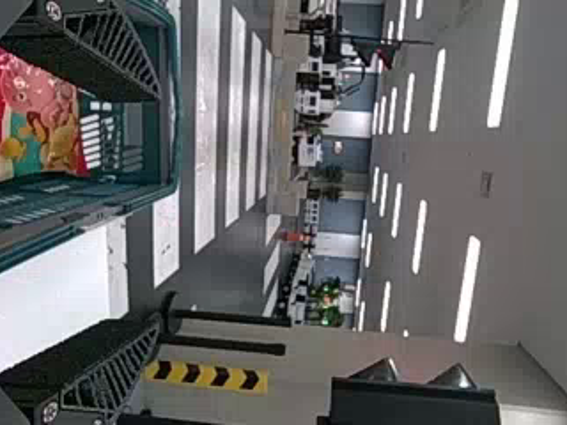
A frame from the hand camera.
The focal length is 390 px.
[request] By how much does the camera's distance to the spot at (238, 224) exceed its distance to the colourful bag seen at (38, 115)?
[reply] around 4.36 m
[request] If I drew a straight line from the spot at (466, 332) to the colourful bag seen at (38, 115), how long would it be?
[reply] around 4.48 m
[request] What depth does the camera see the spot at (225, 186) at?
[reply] around 4.00 m
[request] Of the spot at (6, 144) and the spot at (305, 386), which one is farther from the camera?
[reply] the spot at (305, 386)
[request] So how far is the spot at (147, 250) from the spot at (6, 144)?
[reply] around 2.16 m
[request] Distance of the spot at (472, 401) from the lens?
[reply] around 1.59 m
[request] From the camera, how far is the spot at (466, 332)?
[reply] around 4.02 m
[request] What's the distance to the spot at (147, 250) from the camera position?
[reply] around 2.41 m
